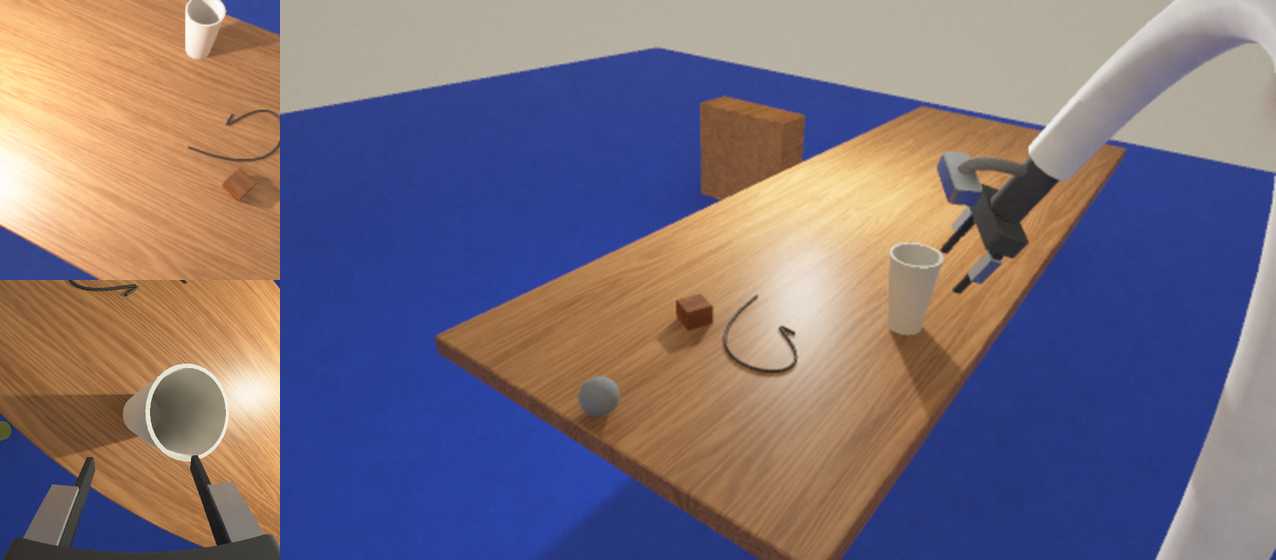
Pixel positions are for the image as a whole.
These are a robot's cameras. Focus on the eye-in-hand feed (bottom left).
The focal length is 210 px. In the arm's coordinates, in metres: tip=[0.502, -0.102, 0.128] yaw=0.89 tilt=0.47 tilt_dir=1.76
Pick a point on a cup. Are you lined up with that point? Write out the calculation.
Cup: pixel (179, 412)
Spot straight below the gripper: (113, 443)
Gap right in the image ≈ 0.059 m
Gap up in the image ≈ 0.035 m
Image right, in the arm's axes = (cos(yaw), sin(yaw)) = (cos(0.89), sin(0.89)) = (0.629, 0.777)
Image up, in the arm's axes = (-sin(yaw), cos(yaw)) = (-0.777, 0.629)
Move = gap right × image right + gap up × image up = 0.059 × (0.629, 0.777) + 0.035 × (-0.777, 0.629) = (0.010, 0.068) m
New position = tip + move = (0.502, -0.102) + (0.010, 0.068) = (0.512, -0.034) m
Length of the move = √(0.010² + 0.068²) = 0.069 m
Lined up (within 0.02 m)? 0.069 ≥ 0.02, so no
